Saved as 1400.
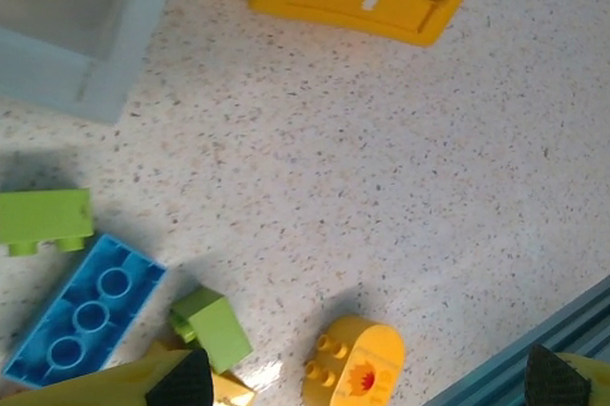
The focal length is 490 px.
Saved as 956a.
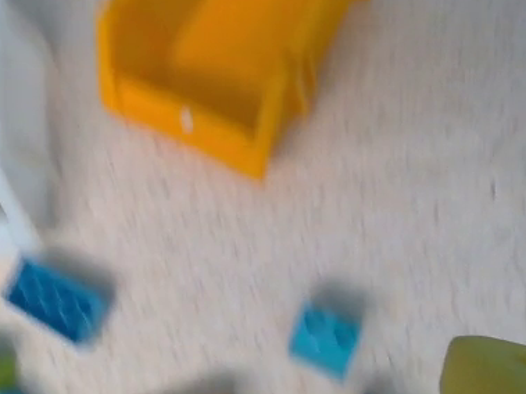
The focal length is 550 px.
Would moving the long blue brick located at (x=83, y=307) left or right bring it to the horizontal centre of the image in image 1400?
right
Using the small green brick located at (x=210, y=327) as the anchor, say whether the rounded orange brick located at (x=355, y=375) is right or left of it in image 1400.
right
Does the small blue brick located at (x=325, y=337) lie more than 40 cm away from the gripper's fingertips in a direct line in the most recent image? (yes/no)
no
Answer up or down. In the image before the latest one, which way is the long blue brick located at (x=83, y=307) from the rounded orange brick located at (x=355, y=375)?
up
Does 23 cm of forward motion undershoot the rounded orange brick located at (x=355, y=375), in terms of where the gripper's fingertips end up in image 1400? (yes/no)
no
